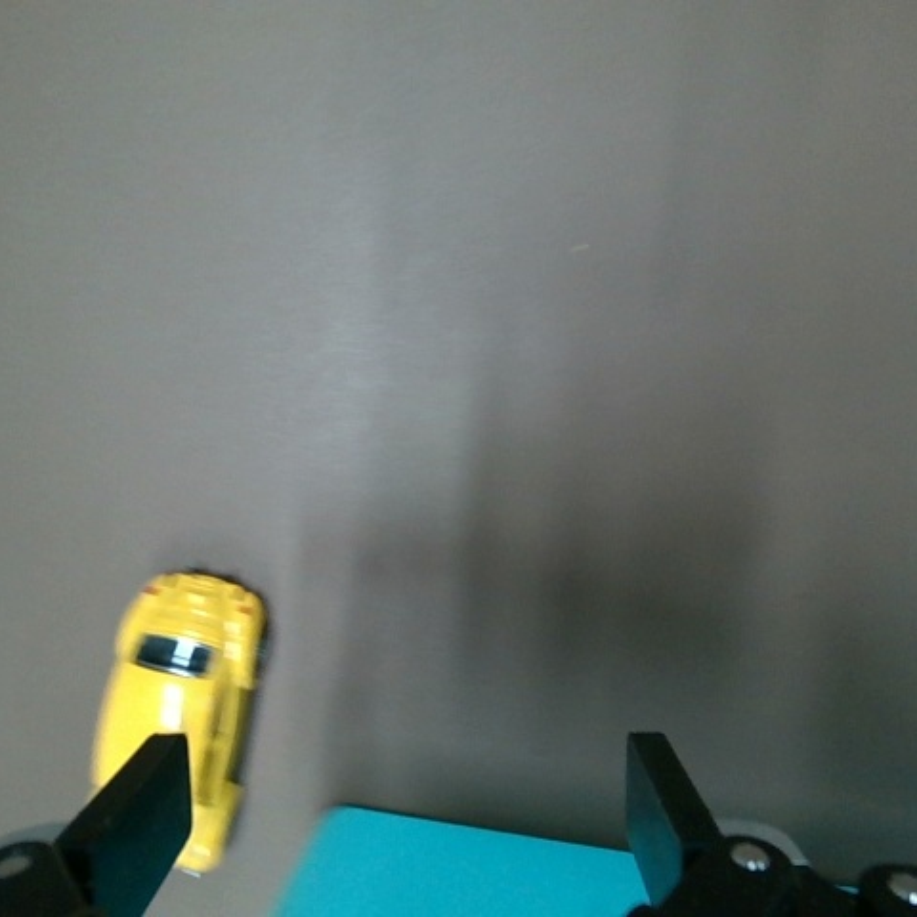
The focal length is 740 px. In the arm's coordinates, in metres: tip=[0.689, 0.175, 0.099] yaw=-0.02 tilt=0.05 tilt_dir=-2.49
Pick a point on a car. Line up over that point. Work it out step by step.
Car: at (186, 705)
Where the gripper would land: (438, 605)
Gap right in the image ≈ -0.083 m
Gap up in the image ≈ -0.027 m
Image right, in the arm's axes = (cos(yaw), sin(yaw)) = (cos(-0.02), sin(-0.02)) = (1.000, -0.020)
Image up, in the arm's axes = (-sin(yaw), cos(yaw)) = (0.020, 1.000)
Move = gap right · image right + gap up · image up = -0.083 · (1.000, -0.020) + (-0.027) · (0.020, 1.000) = (-0.084, -0.025) m
Target = tip + move = (0.689, 0.175) + (-0.084, -0.025) = (0.605, 0.150) m
Length of the move = √((-0.084)² + (-0.025)²) = 0.088 m
Already lined up (within 0.02 m)? 0.088 ≥ 0.02, so no
